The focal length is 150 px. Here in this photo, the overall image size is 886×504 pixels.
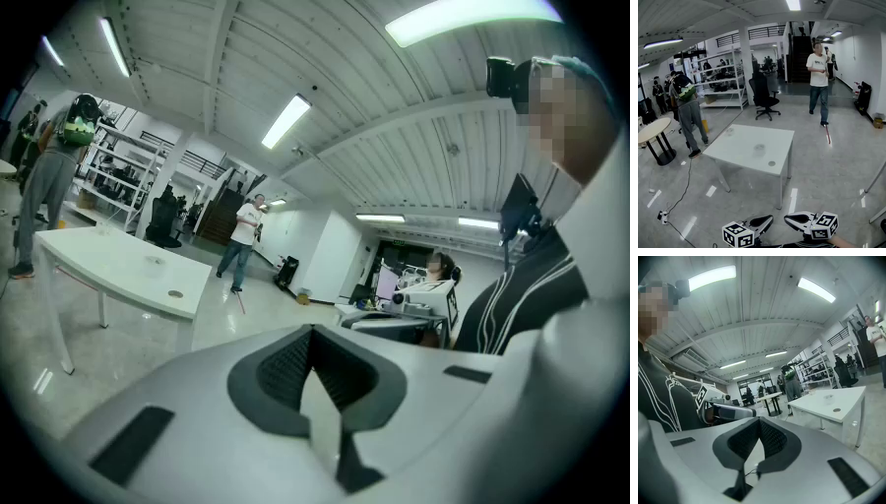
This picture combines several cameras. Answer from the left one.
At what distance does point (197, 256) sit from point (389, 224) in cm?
434.3

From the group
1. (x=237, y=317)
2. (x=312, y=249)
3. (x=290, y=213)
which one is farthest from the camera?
(x=290, y=213)

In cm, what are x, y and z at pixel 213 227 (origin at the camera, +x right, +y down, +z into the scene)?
(-331.4, -78.1, 426.4)

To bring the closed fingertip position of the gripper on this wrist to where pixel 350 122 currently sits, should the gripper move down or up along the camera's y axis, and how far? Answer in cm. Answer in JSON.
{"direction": "up", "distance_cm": 151.1}

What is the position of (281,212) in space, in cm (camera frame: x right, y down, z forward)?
(-114.2, -134.4, 486.0)

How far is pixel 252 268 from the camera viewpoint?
3.195 metres

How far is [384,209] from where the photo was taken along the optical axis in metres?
2.820

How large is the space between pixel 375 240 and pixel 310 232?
1970mm

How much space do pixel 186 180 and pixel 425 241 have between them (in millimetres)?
9143

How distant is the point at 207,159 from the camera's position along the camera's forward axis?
528.7 cm

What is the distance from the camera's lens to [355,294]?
4.368ft

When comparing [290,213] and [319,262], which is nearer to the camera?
[319,262]

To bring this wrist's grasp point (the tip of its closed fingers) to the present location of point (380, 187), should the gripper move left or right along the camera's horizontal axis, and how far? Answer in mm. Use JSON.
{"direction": "right", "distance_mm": 1121}

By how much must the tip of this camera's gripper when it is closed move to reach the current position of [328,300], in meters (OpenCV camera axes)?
(0.317, 1.131, 3.360)

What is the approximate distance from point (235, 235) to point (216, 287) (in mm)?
857

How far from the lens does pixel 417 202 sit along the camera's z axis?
220.1 centimetres

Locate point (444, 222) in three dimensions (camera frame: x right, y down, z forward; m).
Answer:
(2.510, -0.578, 2.312)

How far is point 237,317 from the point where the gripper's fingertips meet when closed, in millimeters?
1848

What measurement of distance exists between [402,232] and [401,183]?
194.5cm

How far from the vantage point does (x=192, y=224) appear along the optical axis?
4.308 metres

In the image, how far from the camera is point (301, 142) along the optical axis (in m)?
1.865

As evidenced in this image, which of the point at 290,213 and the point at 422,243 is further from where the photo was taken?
the point at 290,213

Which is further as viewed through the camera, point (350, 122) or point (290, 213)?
point (290, 213)

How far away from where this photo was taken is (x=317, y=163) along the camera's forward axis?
237.8cm

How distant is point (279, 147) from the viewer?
7.426 ft

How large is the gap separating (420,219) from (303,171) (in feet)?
8.491

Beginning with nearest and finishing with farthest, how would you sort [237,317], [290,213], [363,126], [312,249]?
[363,126] → [237,317] → [312,249] → [290,213]
